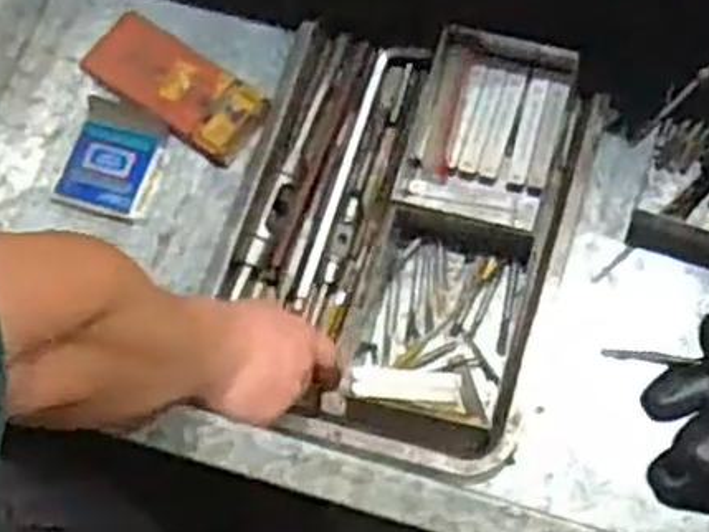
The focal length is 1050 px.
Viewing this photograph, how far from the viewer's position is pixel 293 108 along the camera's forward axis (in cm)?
84.7

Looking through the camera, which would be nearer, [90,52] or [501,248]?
[501,248]

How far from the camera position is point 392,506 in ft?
1.964

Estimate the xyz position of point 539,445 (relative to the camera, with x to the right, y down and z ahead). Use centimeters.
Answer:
(13.7, 13.1, 75.6)

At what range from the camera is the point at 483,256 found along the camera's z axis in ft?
2.581

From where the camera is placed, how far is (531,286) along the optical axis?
76.6 centimetres

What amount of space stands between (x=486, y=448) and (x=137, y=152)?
0.361 metres

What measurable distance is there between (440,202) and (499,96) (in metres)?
0.098

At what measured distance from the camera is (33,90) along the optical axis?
900 mm

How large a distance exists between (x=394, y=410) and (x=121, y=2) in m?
0.420

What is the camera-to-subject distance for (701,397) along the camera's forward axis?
37.6cm

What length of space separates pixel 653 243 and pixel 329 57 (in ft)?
0.983

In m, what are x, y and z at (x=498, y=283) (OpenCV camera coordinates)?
(0.110, 0.013, 0.784)

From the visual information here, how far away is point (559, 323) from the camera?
30.78 inches

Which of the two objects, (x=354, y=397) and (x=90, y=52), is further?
(x=90, y=52)

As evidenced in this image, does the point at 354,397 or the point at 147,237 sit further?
the point at 147,237

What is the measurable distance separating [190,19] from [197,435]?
16.04 inches

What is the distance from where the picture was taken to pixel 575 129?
798 millimetres

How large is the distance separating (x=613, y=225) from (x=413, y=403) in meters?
0.205

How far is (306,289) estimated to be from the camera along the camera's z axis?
807mm

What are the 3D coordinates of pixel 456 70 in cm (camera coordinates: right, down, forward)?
(8.2, -15.2, 81.2)
